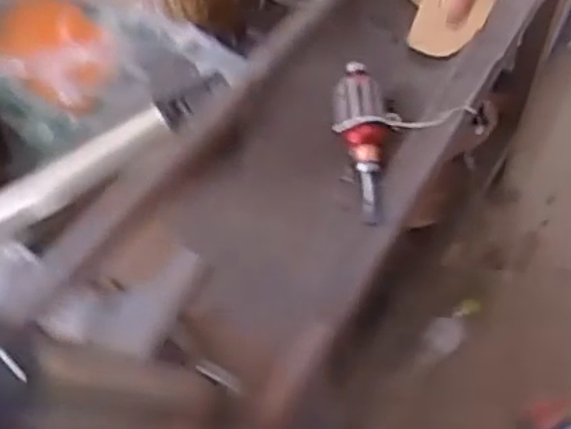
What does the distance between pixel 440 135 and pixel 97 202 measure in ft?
1.199

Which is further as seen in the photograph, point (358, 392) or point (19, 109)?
point (358, 392)

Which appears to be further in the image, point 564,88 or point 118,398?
point 564,88

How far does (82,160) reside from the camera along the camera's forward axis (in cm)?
80.1

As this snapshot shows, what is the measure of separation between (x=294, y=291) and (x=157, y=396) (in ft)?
1.216

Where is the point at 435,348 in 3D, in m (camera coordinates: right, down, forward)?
(0.280, 0.250, 1.447)

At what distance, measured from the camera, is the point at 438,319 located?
4.783 feet

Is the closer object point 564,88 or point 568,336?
point 568,336

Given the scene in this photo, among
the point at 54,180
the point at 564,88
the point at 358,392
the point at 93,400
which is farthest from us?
the point at 564,88

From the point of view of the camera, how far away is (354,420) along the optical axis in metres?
1.389

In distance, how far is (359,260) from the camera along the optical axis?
82.4cm

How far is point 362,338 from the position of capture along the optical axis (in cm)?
142.8

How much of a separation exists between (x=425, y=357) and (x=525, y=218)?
1.271 ft

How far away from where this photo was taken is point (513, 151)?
165.9 centimetres

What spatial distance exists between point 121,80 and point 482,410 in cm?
92.6

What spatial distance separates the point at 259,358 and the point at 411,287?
66.9 centimetres

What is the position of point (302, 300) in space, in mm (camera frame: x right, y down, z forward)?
(19, 91, 837)

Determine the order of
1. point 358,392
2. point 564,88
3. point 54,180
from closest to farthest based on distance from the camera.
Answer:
point 54,180 → point 358,392 → point 564,88

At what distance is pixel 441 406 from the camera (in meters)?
1.422

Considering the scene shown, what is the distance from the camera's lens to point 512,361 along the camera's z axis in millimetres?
1458

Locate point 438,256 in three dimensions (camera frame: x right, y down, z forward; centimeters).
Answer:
(29.0, 7.9, 148.0)

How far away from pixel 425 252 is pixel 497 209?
214 mm

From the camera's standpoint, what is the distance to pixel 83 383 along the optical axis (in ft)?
1.318
